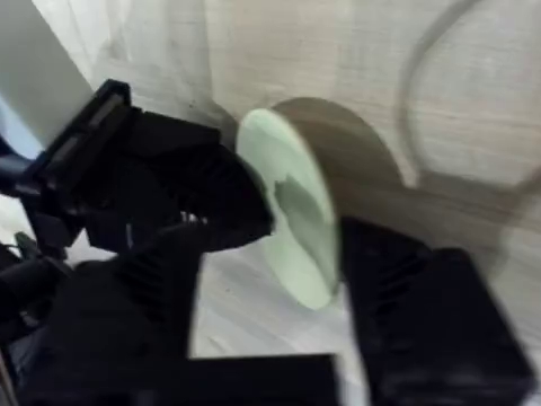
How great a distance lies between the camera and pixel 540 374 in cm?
19.8

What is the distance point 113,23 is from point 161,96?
0.07 meters

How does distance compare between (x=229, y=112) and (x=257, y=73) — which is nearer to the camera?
(x=257, y=73)

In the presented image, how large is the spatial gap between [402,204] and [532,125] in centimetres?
6.8

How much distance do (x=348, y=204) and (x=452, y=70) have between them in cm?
8.8

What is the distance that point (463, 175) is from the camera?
0.19m

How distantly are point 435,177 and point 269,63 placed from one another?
111 millimetres

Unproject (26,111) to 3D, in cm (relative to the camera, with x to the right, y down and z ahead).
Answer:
(-11.7, -4.4, 19.6)

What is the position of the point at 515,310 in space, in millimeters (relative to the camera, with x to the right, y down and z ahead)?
(114, 50, 194)

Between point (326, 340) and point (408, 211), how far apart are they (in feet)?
0.40

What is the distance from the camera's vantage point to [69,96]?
220 mm

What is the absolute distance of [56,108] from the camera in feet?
0.70

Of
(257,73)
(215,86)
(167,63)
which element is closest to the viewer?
(257,73)

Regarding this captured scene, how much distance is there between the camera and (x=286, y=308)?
0.988 ft

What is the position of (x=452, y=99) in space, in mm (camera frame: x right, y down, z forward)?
(79, -45, 179)

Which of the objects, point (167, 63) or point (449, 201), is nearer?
point (449, 201)

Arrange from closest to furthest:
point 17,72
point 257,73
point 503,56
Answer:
point 503,56
point 17,72
point 257,73

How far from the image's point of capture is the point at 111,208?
0.21 metres

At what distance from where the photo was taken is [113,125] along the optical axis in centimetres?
23.0

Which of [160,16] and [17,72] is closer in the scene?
[17,72]

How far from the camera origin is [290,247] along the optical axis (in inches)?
9.74

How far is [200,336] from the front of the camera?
399 millimetres

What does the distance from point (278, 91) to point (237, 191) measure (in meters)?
0.06
